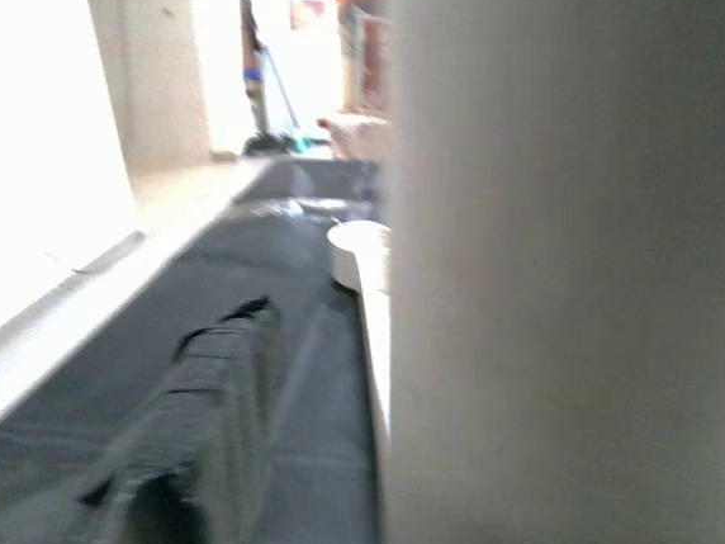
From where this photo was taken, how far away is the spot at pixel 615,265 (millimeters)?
It's roughly 72 mm from the lens.
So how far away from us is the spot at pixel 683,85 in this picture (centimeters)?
6 cm, roughly.
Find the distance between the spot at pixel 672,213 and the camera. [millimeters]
Looks like 67 mm.
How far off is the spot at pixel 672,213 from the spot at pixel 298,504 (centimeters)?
approx 21 cm
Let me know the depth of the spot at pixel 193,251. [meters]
That's 0.48 m.
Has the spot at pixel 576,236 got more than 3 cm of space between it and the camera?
yes
